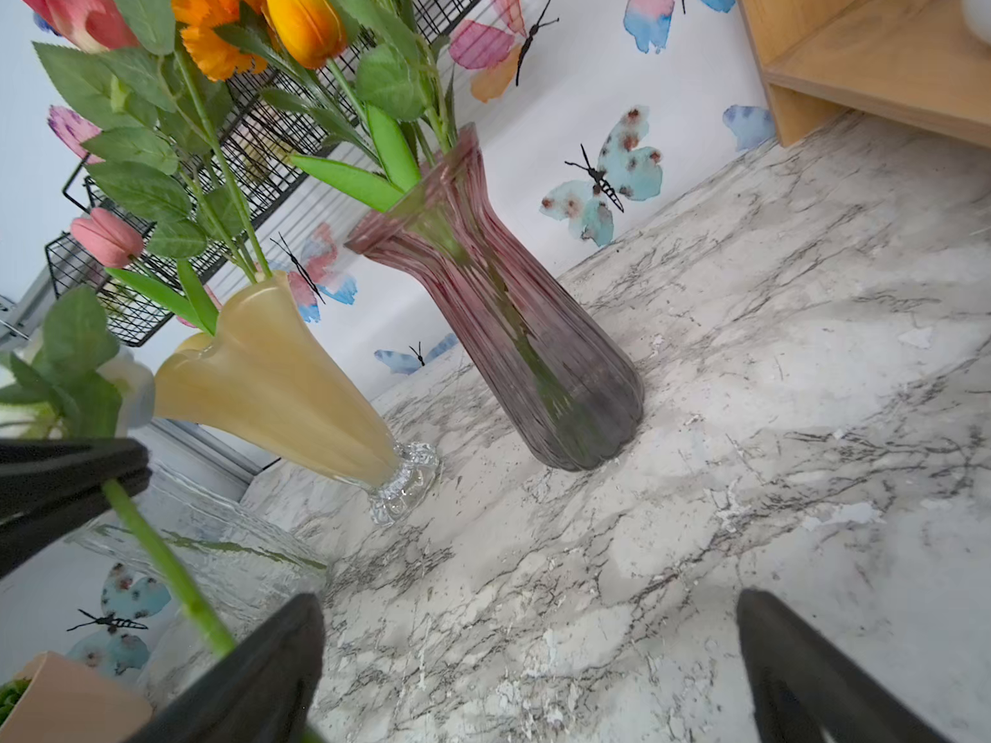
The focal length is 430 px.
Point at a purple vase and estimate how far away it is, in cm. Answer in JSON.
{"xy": [562, 376], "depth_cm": 27.8}
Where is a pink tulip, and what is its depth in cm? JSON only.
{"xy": [103, 231], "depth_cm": 35.5}
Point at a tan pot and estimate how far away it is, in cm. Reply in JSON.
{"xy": [77, 713], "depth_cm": 40.8}
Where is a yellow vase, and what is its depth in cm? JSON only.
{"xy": [253, 379], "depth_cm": 31.9}
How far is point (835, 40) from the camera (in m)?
0.347
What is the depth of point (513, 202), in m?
0.534
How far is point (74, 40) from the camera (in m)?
0.277
